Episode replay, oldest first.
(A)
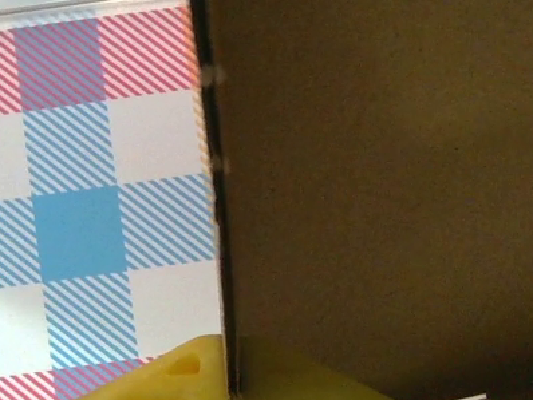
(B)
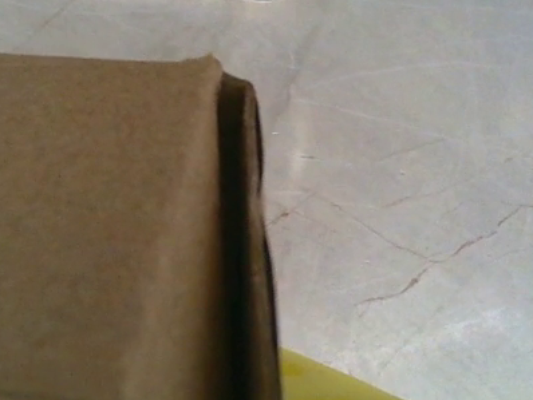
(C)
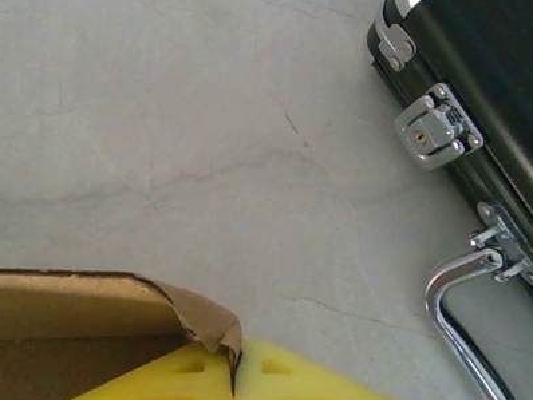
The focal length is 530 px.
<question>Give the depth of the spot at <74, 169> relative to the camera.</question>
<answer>Approximately 21.5 centimetres.</answer>
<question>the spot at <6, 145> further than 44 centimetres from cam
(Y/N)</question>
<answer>N.</answer>
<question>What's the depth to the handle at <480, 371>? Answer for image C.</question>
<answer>I'd say 20.9 centimetres.</answer>
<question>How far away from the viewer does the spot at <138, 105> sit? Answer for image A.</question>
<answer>About 52.5 centimetres from the camera.</answer>
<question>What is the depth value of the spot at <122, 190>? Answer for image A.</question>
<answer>It's roughly 52.3 centimetres from the lens.</answer>
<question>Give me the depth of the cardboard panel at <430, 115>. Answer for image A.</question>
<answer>It's about 10.1 centimetres away.</answer>
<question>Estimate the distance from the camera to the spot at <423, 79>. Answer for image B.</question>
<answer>Estimated at 18.3 centimetres.</answer>
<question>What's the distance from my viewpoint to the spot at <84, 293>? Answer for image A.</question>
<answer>It's about 52.0 centimetres away.</answer>
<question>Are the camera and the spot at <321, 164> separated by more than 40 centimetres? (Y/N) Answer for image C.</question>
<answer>N.</answer>
